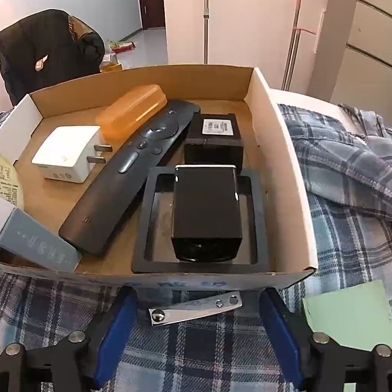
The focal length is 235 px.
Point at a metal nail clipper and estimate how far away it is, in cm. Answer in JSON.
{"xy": [196, 311], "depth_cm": 12.0}
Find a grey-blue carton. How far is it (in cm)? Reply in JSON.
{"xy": [26, 235], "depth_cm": 8.5}
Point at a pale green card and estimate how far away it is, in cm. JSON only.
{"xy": [353, 315], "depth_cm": 11.3}
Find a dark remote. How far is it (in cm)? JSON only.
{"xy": [132, 170], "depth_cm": 14.8}
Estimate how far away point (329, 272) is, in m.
0.13
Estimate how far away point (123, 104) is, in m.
0.17
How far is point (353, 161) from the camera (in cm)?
14.7
